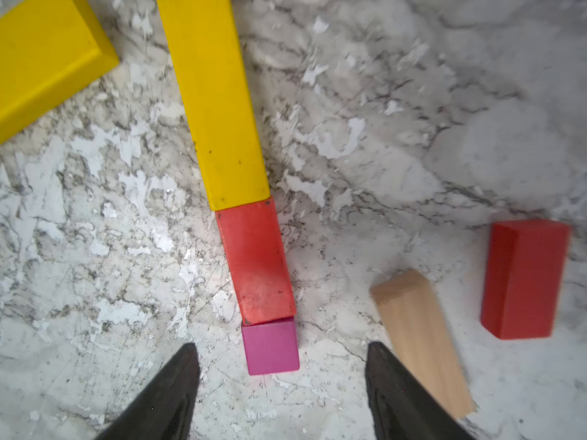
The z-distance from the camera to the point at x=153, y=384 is 0.07m.
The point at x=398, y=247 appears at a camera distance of 0.15m.
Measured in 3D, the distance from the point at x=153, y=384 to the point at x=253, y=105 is 0.11m.
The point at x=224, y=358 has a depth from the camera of 0.15m.
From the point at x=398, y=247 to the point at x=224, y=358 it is 0.12m.
